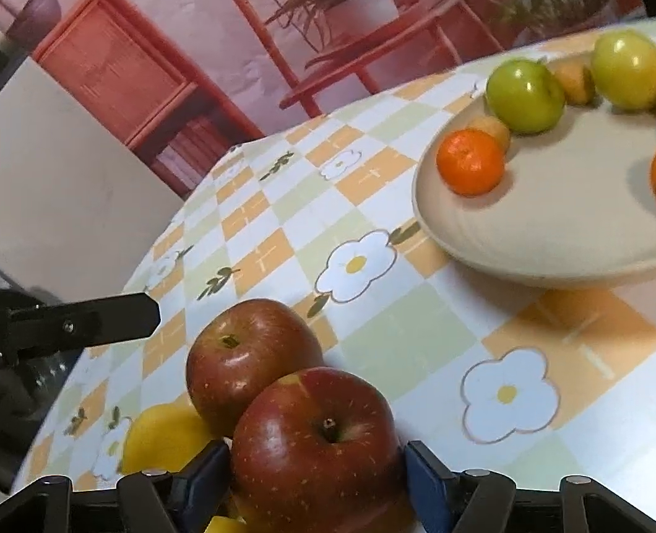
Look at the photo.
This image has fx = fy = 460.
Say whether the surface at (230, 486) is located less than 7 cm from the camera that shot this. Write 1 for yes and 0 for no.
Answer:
0
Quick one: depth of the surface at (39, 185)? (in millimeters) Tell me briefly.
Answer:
The surface at (39, 185) has a depth from the camera of 1097 mm.
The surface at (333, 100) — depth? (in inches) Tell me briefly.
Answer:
The surface at (333, 100) sits 35.0 in from the camera.
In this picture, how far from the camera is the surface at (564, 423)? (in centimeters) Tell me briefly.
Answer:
The camera sees the surface at (564, 423) at a depth of 13.7 cm.
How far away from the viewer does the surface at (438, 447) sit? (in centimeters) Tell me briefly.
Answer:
The surface at (438, 447) appears at a camera distance of 16.2 cm.
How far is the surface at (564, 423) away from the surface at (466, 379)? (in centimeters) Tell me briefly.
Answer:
The surface at (564, 423) and the surface at (466, 379) sit about 4.7 cm from each other.
